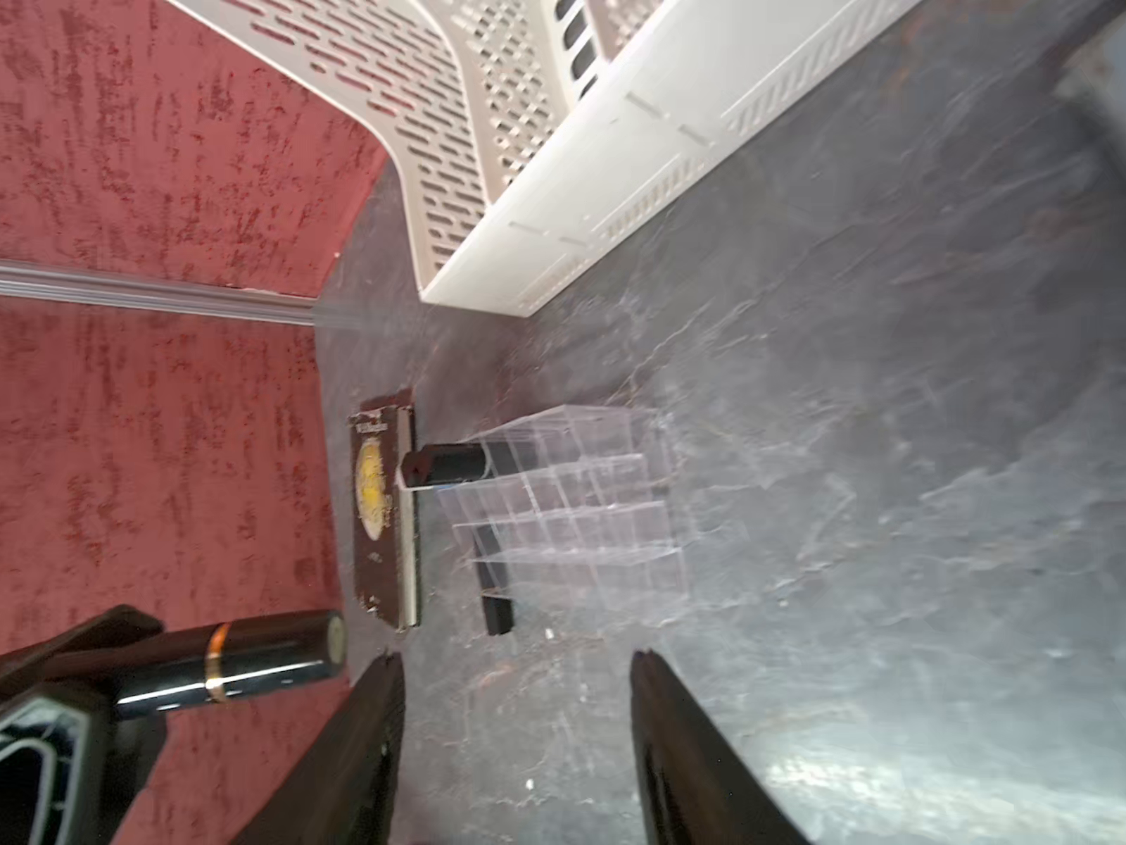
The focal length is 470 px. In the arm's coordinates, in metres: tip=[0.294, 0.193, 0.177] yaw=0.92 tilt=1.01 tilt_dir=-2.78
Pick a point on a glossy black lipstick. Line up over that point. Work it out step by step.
Glossy black lipstick: at (252, 662)
Going straight down, the gripper lands at: (842, 547)
Offset right in the image ≈ -0.070 m
Offset up in the image ≈ -0.013 m
Image right, in the arm's axes = (cos(yaw), sin(yaw)) = (cos(0.92), sin(0.92)) = (0.606, 0.796)
Image up, in the arm's axes = (-sin(yaw), cos(yaw)) = (-0.796, 0.606)
Move = offset right * image right + offset up * image up = -0.070 * (0.606, 0.796) + (-0.013) * (-0.796, 0.606) = (-0.032, -0.064) m
New position = tip + move = (0.294, 0.193) + (-0.032, -0.064) = (0.262, 0.129) m
Distance to move = sqrt((-0.032)^2 + (-0.064)^2) = 0.072 m
Lined up before the move (within 0.02 m)? 0.072 >= 0.02, so no
